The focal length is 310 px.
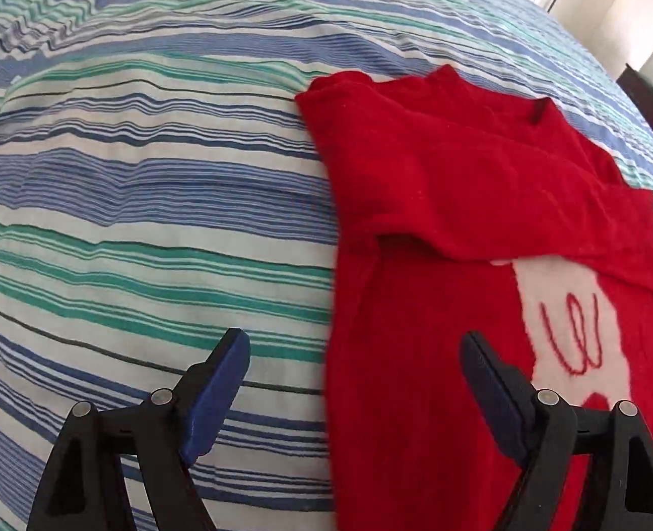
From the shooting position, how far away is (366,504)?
0.10 meters

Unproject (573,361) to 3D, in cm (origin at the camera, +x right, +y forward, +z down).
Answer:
(15.0, 14.1, 6.3)

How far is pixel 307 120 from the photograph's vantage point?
19.8 centimetres

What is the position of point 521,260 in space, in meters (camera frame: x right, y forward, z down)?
(0.122, 0.168, -0.002)

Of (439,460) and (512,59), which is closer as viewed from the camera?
(439,460)

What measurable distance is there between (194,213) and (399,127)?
145 mm

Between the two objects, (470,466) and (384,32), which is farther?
(384,32)

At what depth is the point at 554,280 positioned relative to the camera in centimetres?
16.5

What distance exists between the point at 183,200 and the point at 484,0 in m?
0.84

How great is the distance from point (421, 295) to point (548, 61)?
56.8 centimetres

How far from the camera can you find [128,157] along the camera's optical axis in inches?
6.75

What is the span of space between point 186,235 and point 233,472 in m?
0.12

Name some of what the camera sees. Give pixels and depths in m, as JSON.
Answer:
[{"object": "red sweater", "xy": [407, 369], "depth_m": 0.132}, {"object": "folded-in sleeve", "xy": [523, 198], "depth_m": 0.183}]

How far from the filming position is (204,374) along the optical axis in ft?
0.27

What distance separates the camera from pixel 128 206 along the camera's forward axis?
0.16 meters

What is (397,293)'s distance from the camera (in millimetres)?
149

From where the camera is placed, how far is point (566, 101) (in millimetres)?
293
